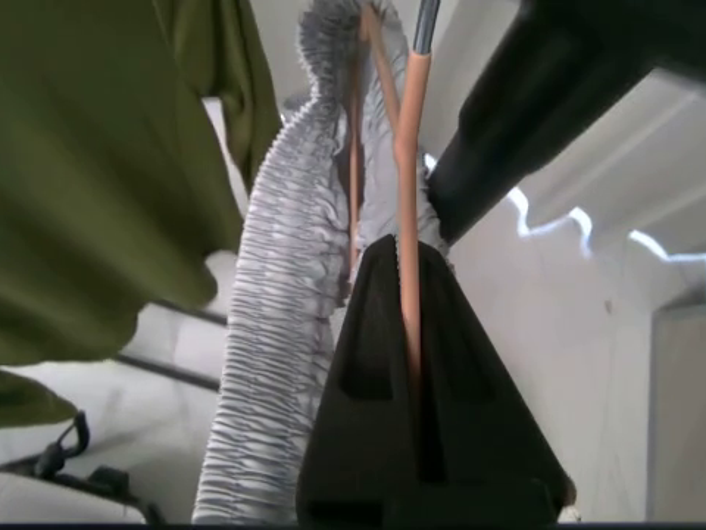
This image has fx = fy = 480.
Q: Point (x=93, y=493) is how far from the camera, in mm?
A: 816 mm
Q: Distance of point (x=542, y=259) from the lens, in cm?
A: 132.0 cm
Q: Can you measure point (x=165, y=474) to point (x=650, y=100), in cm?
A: 120.1 cm
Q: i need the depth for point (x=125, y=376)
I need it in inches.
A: 41.8 in
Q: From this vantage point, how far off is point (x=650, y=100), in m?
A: 0.816 m
